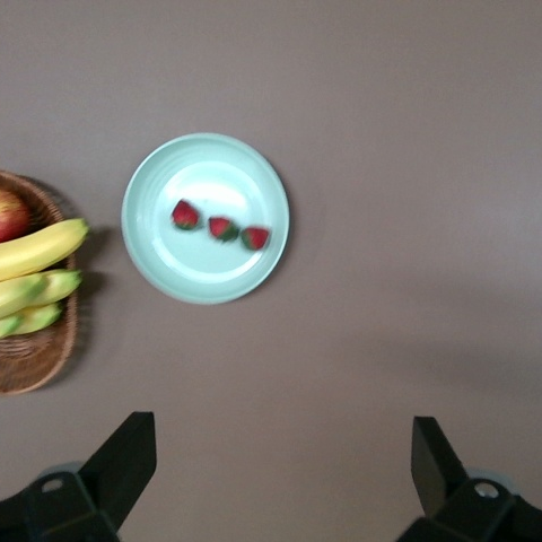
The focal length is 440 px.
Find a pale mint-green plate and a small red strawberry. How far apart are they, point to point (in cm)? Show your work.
Pale mint-green plate: pixel (211, 169), depth ≈ 52.8 cm
Small red strawberry: pixel (186, 217), depth ≈ 51.0 cm
Offset across the image ≈ 6.5 cm
Depth offset = 52.8 - 51.0 = 1.8 cm
Total distance = √(offset across the image² + depth offset²) = √(6.5² + 1.8²) = 6.7 cm
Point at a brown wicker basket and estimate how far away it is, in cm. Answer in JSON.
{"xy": [10, 366], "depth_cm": 56.2}
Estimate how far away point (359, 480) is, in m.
0.581
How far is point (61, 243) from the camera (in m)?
0.490
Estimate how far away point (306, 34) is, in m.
0.512
